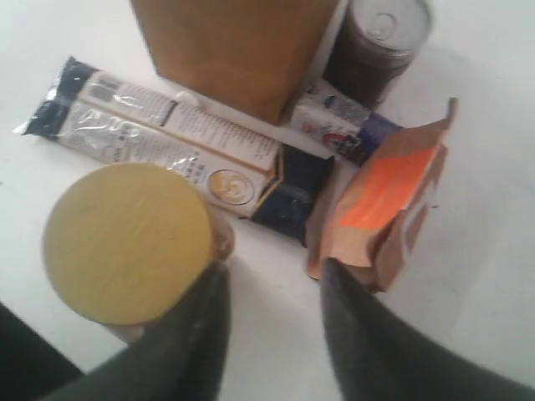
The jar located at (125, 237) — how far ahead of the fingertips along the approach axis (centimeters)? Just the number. 10.5
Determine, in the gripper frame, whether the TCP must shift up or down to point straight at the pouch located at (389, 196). down
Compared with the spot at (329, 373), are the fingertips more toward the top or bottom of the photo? top
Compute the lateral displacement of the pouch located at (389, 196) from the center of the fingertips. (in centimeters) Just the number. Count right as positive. +7.8
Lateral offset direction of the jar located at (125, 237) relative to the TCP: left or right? left
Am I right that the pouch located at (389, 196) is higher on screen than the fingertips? yes
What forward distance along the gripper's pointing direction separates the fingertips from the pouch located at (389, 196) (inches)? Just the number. 5.5
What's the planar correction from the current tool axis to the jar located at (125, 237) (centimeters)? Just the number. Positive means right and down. [-7.9, +3.6]
